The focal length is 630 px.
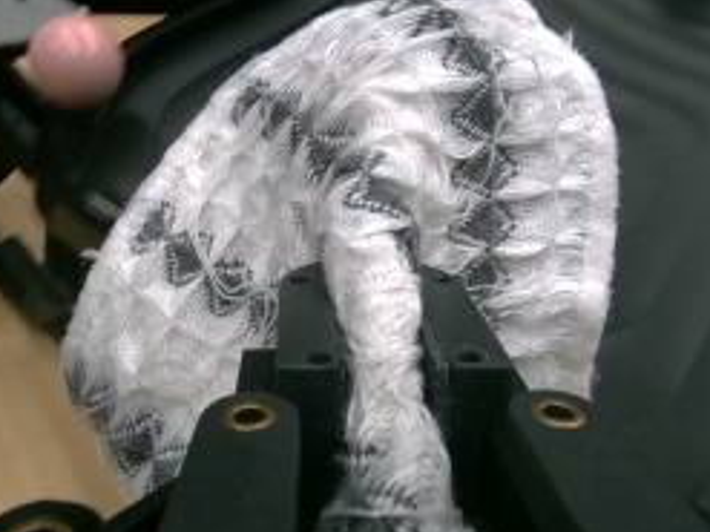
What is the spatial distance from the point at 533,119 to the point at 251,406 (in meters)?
0.078

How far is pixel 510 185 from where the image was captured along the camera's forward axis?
115 mm

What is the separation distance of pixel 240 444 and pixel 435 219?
0.061 meters

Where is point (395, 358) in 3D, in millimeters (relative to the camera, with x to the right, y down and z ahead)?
(5, 12, 85)

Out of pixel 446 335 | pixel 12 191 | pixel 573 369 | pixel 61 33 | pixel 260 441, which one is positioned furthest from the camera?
pixel 12 191

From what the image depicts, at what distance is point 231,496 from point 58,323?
253mm

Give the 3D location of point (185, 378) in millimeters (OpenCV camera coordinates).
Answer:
(-32, 21, 116)

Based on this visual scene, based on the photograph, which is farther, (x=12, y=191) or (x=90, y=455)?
(x=12, y=191)

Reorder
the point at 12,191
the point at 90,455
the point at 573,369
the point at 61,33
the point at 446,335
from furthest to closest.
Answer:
the point at 12,191
the point at 90,455
the point at 61,33
the point at 573,369
the point at 446,335

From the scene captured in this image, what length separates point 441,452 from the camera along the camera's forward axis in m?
0.079

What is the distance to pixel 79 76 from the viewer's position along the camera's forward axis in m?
0.208

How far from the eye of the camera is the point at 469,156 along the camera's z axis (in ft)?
0.377

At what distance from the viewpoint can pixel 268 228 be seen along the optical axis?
123 millimetres

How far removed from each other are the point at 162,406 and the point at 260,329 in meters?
0.023

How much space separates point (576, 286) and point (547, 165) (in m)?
0.023

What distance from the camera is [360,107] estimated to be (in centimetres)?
11.2

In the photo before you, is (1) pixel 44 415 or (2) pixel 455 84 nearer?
(2) pixel 455 84

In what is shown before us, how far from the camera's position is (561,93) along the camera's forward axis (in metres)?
0.119

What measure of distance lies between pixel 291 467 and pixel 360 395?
24 millimetres

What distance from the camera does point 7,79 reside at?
0.792 feet

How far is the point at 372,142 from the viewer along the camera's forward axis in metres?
0.106

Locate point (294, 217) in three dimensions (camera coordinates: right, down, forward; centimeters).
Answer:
(-1.2, -0.9, 11.9)

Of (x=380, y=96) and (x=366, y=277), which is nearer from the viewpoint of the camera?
(x=366, y=277)
